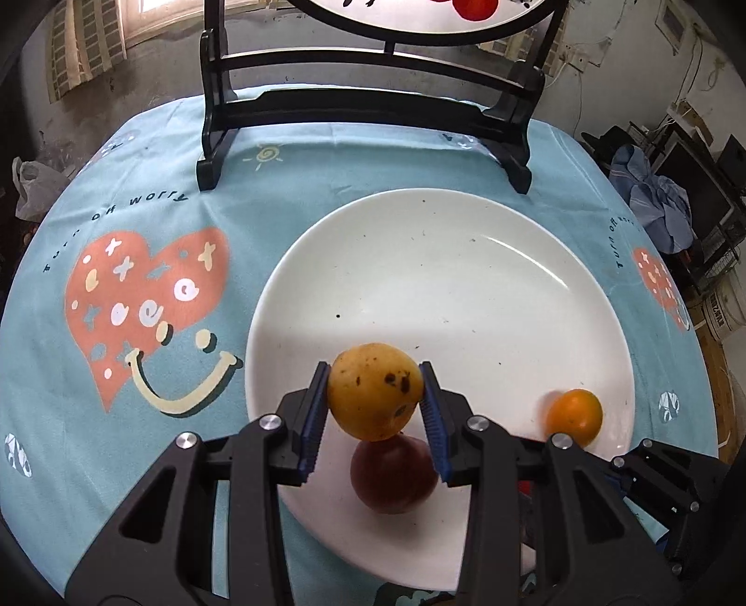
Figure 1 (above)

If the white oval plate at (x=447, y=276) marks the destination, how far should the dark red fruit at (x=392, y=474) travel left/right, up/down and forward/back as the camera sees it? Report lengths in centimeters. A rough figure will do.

right by 4 / up by 8 / forward by 10

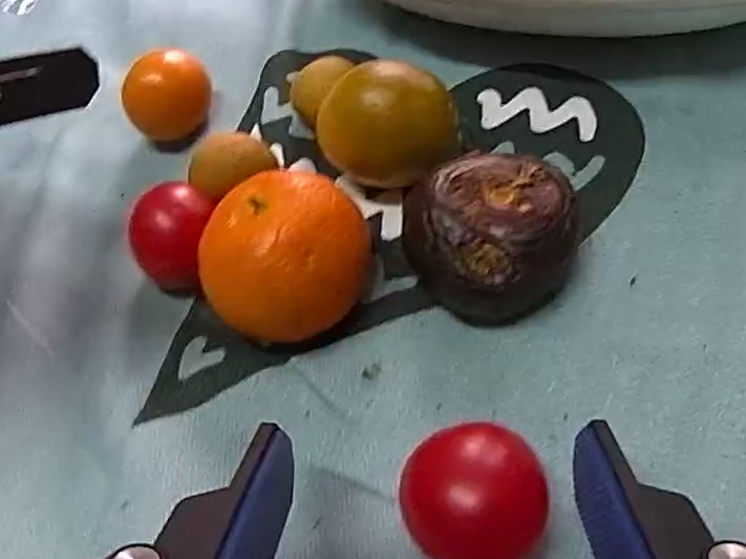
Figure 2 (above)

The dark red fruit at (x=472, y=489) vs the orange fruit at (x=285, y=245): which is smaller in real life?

dark red fruit

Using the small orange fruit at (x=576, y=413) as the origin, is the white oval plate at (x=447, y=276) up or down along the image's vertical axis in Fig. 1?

up

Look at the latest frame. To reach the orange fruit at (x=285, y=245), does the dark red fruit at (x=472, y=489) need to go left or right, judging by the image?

left

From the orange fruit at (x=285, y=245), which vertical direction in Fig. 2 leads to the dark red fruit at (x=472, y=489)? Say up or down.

down

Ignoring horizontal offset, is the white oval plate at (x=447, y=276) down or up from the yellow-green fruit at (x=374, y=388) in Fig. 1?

up

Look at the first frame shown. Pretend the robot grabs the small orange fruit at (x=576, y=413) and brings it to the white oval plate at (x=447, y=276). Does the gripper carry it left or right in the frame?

left

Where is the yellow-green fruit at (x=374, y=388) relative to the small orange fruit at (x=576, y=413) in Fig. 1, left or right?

left

